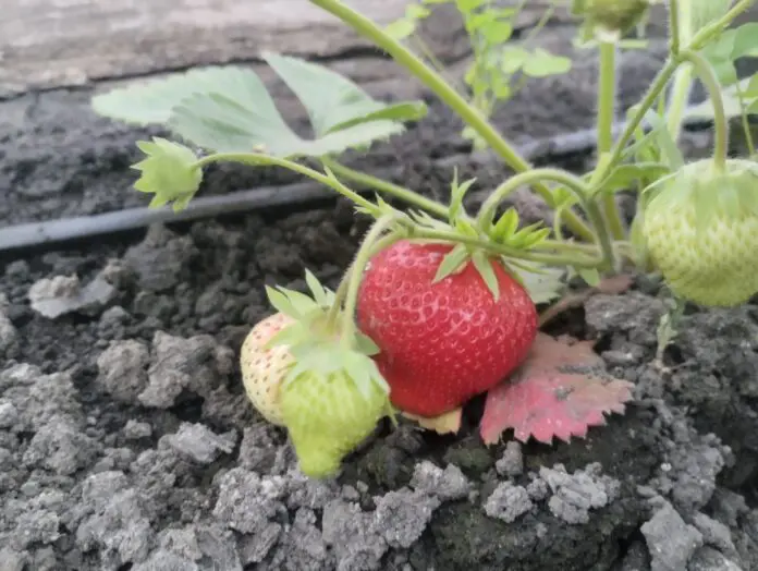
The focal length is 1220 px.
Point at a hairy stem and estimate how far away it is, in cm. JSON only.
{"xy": [607, 129], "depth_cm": 28.1}
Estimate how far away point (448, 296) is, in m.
0.229
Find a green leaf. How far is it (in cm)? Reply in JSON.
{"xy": [256, 113], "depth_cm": 26.5}
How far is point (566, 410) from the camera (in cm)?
23.0
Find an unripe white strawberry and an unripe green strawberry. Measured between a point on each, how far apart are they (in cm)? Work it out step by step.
Unripe white strawberry: pixel (266, 366), depth ~ 23.4 cm
Unripe green strawberry: pixel (314, 376), depth ~ 20.6 cm
Offset across the image ~ 1.1 cm
Depth offset = 23.4 - 20.6 = 2.8 cm
Distance = sqrt(offset across the image**2 + depth offset**2) = sqrt(1.1**2 + 2.8**2) = 3.0 cm
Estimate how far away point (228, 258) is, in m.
0.286
